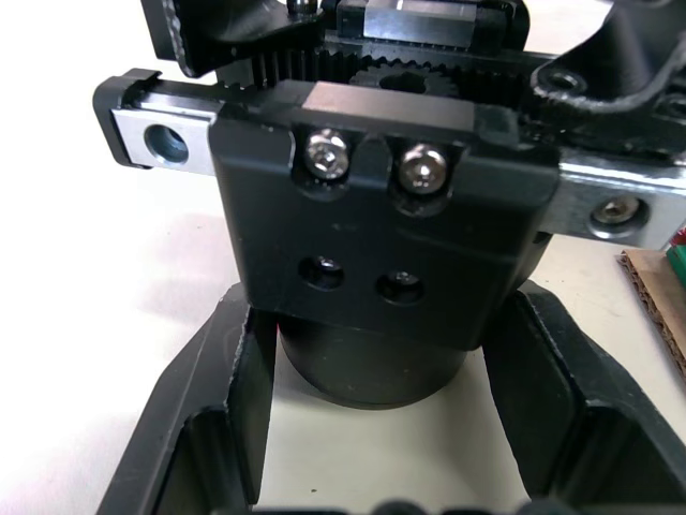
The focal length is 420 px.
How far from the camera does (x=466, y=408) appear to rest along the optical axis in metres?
0.09

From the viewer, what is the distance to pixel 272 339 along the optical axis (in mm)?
81

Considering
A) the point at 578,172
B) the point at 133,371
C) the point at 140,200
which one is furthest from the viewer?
the point at 140,200

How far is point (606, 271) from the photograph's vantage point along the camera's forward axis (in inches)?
4.74

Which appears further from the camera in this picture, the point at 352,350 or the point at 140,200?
the point at 140,200

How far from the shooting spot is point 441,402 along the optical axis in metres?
0.09

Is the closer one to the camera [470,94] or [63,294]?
[470,94]

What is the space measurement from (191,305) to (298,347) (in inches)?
1.64

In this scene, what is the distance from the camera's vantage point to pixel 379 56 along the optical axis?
0.07 meters

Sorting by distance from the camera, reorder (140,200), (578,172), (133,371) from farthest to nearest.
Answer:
1. (140,200)
2. (133,371)
3. (578,172)

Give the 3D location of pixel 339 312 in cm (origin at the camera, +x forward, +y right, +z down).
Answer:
(6.0, 0.0, 0.8)

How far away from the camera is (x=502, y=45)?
0.215ft

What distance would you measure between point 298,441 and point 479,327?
50mm

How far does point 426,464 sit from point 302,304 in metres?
0.05

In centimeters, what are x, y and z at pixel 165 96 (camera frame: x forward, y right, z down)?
(6.2, -2.6, -2.4)

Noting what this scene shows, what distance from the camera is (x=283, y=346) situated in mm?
97

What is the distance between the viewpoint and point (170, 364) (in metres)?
0.06

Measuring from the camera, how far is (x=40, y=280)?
11.4 centimetres

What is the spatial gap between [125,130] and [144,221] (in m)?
0.07

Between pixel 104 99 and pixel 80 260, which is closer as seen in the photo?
pixel 104 99

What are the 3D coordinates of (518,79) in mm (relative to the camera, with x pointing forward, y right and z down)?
(62, 26, -26)

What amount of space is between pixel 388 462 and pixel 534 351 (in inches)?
1.53
